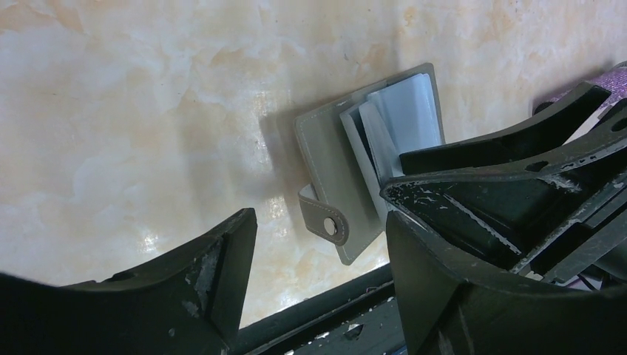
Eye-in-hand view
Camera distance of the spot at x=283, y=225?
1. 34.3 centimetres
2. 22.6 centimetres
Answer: 2
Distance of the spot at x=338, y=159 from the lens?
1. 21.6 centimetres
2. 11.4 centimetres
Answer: 1
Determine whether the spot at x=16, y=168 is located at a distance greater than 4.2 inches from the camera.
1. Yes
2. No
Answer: 1
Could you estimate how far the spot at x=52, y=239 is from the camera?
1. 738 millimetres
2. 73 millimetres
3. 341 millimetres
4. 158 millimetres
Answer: 4
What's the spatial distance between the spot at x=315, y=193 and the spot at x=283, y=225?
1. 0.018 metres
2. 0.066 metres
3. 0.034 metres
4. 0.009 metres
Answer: 3
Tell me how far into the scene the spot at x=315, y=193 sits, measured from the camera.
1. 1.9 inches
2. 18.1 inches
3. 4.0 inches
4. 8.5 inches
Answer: 4
